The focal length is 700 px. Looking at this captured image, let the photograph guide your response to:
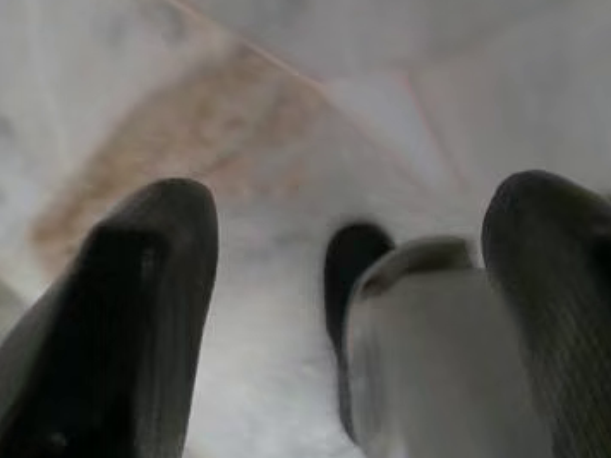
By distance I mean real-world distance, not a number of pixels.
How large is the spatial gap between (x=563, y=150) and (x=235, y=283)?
330 mm

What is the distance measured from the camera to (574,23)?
2.070ft

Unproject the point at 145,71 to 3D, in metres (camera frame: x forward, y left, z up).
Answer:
(0.633, 0.148, 0.146)

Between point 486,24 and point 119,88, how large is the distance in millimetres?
346

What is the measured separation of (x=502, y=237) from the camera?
97mm

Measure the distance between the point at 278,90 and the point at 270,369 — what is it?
0.26 metres

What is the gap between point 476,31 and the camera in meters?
0.63

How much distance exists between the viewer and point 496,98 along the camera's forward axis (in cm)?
63.9

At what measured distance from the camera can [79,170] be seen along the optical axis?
64.4 centimetres

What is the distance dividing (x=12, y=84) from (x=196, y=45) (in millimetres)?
175

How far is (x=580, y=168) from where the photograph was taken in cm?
64.6

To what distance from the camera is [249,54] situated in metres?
0.63

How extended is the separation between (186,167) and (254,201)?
7.1 centimetres

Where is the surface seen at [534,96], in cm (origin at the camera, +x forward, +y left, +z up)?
(63.9, -21.4, 12.3)

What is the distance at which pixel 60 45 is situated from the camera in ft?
2.07

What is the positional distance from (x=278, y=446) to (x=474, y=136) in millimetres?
343

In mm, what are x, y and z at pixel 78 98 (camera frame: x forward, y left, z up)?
(636, 211, 121)

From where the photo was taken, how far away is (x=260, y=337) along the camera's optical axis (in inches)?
26.08
